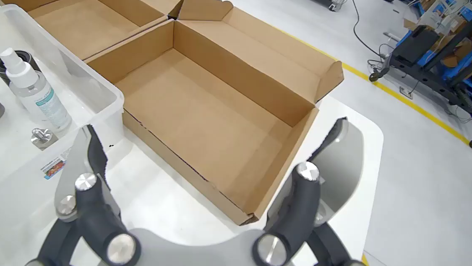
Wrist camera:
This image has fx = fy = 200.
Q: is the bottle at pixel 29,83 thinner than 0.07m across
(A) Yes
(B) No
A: A
